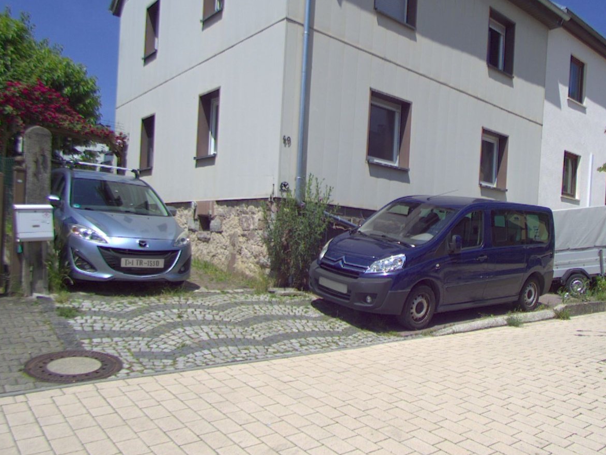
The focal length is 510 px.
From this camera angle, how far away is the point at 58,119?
543 inches

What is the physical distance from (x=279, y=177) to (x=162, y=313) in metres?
3.11

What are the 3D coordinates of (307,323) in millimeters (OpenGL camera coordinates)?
(71, -1228, -6755)

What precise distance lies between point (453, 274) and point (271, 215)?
10.4 feet

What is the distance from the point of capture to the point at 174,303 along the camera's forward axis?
270 inches

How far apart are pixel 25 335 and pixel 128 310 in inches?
51.2

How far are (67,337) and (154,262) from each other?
6.53 feet

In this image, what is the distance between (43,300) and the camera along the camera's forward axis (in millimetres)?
6295

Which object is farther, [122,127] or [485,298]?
[122,127]

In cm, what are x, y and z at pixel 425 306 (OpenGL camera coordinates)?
(176, -108, -716)

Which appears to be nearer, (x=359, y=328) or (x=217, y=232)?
(x=359, y=328)

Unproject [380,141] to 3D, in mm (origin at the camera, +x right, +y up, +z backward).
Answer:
(1730, 1808, -11266)

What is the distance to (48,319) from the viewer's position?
5.73 metres

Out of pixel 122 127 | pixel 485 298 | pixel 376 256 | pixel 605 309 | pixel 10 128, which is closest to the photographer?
pixel 376 256

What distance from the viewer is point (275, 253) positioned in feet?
28.0

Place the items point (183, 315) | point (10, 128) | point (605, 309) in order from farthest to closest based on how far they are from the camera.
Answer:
point (10, 128) → point (605, 309) → point (183, 315)

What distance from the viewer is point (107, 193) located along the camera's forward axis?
10068 millimetres

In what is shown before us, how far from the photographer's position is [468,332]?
720 centimetres

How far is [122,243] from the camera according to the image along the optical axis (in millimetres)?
6954

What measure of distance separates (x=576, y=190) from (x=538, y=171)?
112 inches

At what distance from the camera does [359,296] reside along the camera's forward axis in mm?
6828

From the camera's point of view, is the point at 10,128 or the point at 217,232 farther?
the point at 10,128

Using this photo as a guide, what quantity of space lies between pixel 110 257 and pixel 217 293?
1.57m
